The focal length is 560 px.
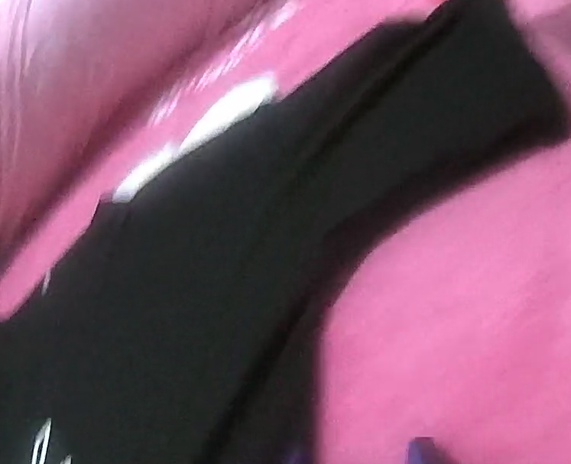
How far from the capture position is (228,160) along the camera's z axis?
0.335 m

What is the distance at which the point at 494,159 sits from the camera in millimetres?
219

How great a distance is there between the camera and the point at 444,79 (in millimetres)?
267

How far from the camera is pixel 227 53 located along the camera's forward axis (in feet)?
1.726

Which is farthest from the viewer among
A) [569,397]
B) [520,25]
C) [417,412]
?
[520,25]

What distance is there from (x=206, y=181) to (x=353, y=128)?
0.098 m

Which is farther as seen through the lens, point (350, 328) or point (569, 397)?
point (350, 328)

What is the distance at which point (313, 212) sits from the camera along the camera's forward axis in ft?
0.824

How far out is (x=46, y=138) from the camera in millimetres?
534

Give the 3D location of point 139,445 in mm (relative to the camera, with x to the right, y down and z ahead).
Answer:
(-63, 87, 225)

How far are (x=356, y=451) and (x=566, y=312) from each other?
3.02 inches

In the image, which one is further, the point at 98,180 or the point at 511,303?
the point at 98,180

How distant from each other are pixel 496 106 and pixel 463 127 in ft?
0.058

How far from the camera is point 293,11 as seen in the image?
0.500 metres

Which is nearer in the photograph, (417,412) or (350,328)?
(417,412)

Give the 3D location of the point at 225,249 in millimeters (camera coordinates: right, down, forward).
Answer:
(-29, 8, 272)

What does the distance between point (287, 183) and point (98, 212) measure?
22.2 centimetres

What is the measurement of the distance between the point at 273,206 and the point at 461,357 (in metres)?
0.130

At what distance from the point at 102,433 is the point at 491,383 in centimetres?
18.2

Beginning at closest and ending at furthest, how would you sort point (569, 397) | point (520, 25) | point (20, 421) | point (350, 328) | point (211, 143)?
point (569, 397), point (350, 328), point (520, 25), point (20, 421), point (211, 143)

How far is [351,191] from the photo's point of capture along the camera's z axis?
0.248 meters

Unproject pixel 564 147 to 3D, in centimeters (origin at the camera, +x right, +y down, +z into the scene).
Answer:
(10.4, -3.5, 19.9)

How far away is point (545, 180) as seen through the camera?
194 mm
